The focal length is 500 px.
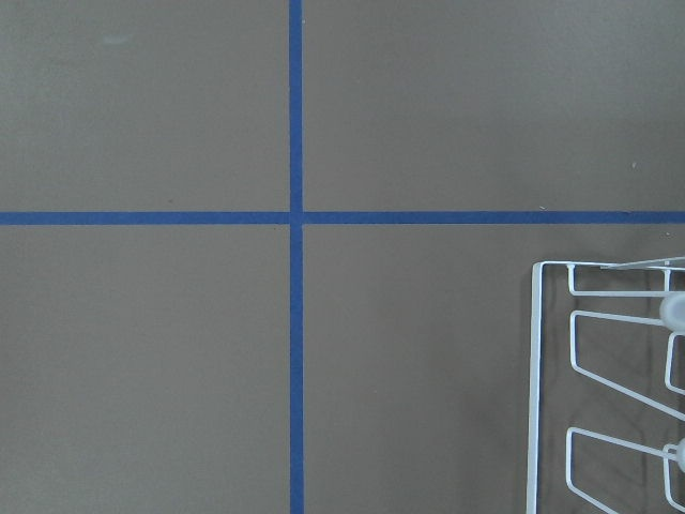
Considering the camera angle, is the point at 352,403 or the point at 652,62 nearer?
the point at 352,403

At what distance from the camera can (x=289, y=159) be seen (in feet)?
1.296

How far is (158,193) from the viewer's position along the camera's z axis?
389 mm

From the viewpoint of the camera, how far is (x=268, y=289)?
0.387m

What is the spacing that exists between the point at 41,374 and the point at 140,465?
0.336ft

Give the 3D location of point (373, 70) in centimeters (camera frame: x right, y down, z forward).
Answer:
(2.5, -15.3, 40.3)

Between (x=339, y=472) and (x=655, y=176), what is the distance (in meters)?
0.348

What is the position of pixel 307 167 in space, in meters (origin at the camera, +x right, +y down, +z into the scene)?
(-0.028, -0.073, 0.395)

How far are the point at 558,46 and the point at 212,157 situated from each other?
0.298m

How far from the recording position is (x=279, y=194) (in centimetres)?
39.3

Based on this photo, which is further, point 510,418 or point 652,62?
point 652,62

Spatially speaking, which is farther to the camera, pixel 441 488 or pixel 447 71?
pixel 447 71

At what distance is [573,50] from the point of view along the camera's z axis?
41.2 cm

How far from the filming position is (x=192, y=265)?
1.266 ft

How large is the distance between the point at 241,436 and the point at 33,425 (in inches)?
6.15

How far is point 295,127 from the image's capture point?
0.397m

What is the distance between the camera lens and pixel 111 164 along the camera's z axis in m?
0.389

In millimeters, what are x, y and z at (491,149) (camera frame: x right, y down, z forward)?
(121, -89, 403)

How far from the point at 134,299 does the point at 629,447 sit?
40.1 centimetres

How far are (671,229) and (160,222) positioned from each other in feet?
1.350

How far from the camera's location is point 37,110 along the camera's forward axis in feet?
1.277
